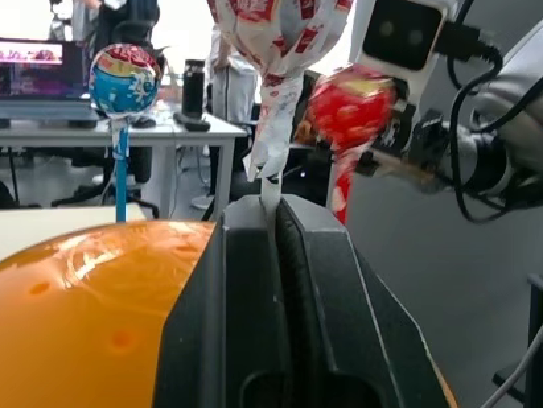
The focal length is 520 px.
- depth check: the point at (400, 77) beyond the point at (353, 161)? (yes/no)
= yes
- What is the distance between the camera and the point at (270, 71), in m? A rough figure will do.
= 0.11
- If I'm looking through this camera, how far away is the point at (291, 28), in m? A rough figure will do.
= 0.11
